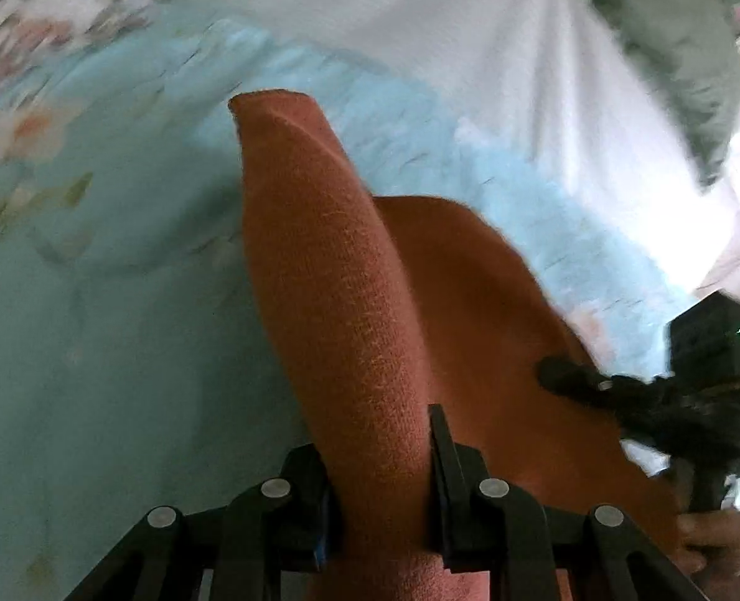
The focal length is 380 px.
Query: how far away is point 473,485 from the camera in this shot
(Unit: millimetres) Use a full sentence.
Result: Along the camera's viewing axis, point 473,485 is 78 millimetres out.
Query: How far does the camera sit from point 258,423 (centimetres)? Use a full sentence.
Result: Point 258,423 lies at roughly 17.4 centimetres from the camera.
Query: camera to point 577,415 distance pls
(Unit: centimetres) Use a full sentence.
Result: The estimated depth of point 577,415 from the camera is 19.0 centimetres.
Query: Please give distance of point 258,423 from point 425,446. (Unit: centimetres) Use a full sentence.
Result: The distance separating point 258,423 and point 425,446 is roughly 11.0 centimetres.
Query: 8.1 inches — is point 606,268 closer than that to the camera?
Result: No
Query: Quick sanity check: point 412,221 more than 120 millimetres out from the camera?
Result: Yes
